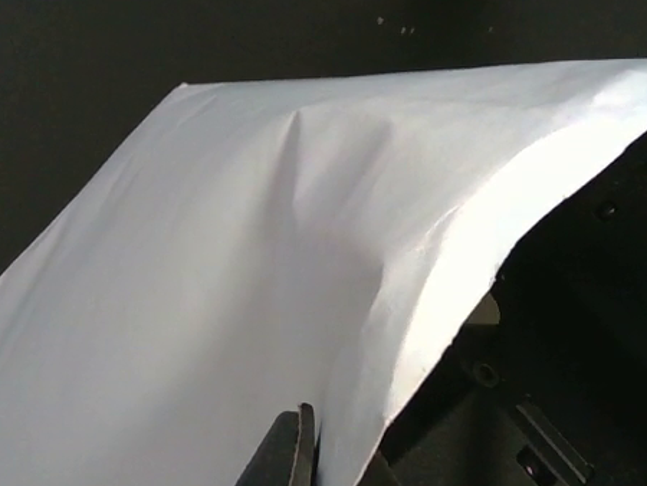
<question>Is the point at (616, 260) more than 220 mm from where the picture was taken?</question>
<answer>no</answer>
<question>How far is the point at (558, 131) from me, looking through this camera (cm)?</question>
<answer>Roughly 9.4 cm.</answer>
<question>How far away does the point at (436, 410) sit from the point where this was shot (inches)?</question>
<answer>4.1 in, roughly.</answer>
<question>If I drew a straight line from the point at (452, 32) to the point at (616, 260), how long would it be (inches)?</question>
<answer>approx 14.8 in</answer>
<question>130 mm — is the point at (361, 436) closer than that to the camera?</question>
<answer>yes</answer>
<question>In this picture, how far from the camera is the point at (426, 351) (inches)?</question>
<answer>That's 3.1 in.</answer>
